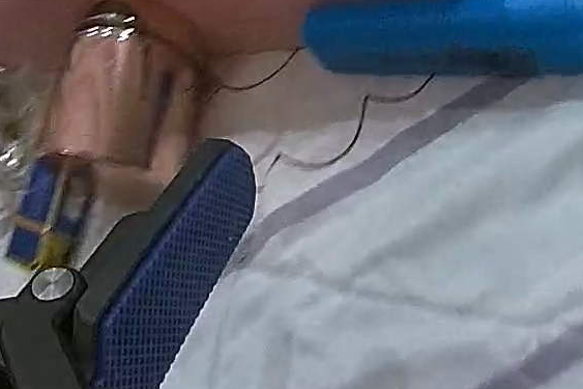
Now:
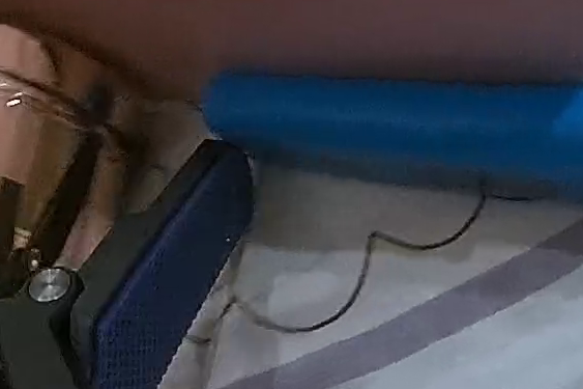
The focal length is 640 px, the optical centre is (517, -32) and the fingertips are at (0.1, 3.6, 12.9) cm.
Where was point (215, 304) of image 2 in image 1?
[265, 162]
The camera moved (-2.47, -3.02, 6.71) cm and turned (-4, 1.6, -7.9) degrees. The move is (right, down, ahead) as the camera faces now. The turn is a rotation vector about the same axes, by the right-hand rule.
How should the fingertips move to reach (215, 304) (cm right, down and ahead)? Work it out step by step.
Match in image 1: (265, 162)
Lens distortion: too large to triangulate
Estimated depth ≈ 9.8 cm
Right of the camera ≈ -5.7 cm
Down from the camera ≈ 6.3 cm
From the fingertips = (right, down, depth) - fingertips = (-5.7, 6.3, 9.8) - (0.1, 3.6, 12.9) = (-5.8, 2.7, -3.1) cm
If I closed now, would that point be between the fingertips? no
